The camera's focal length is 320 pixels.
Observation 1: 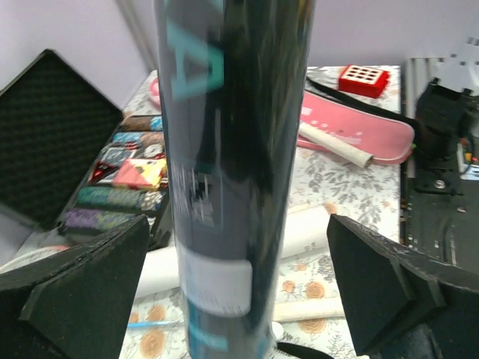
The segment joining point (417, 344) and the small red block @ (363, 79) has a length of 738mm.
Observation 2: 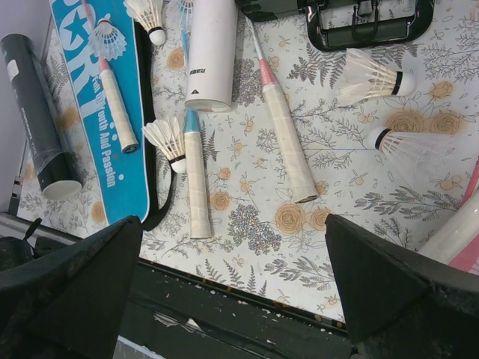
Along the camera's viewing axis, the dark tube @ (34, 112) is 622mm out.
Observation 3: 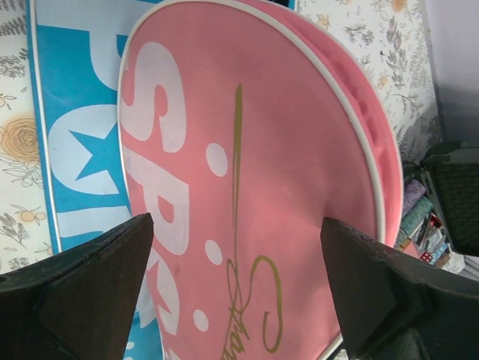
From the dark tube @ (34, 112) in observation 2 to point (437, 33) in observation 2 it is 677mm.
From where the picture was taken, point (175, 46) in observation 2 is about 546mm away.
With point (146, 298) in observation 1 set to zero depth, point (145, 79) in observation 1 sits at 482mm.
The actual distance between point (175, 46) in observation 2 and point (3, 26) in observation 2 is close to 476mm.
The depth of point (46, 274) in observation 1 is 78mm.
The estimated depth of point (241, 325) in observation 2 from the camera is 432mm.
